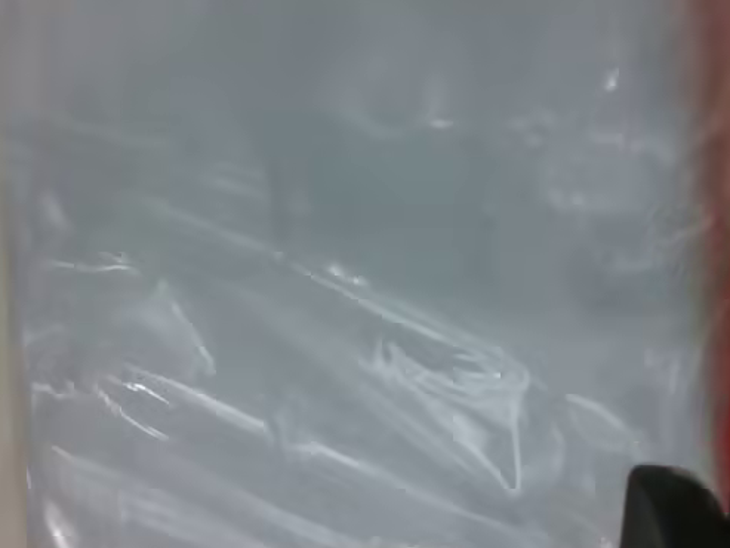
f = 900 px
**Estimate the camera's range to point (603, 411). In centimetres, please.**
Looks like 26.7 centimetres.

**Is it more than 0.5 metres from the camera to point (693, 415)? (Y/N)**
N.

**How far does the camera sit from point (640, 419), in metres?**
Point (640, 419) sits about 0.266 metres away.

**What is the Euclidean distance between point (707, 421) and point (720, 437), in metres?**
Best guess: 0.006 metres.

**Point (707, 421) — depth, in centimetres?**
It's 26.2 centimetres away.

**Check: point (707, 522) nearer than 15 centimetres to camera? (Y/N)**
Y.

